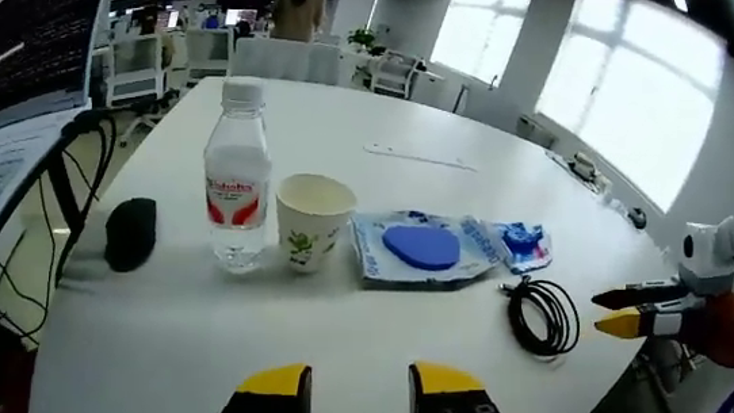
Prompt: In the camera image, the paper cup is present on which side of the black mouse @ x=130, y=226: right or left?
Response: right

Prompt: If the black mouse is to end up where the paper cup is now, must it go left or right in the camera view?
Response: right

